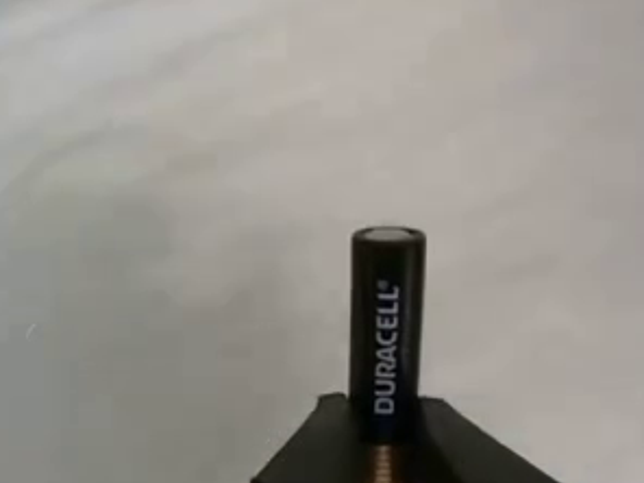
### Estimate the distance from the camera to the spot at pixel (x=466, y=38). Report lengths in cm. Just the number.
14.4

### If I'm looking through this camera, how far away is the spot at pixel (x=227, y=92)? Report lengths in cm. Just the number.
12.8

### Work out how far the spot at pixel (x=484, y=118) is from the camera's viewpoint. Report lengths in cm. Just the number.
14.6

